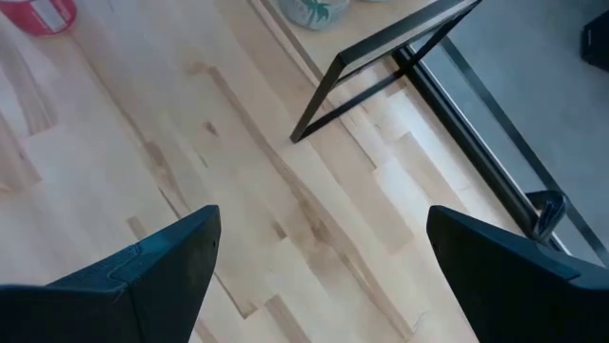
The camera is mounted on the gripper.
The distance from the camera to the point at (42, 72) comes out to 0.341 meters.
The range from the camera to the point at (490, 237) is 0.079 meters.
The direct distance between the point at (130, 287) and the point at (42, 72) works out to 0.403 meters.
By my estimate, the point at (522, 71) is 1.707 meters from the camera.
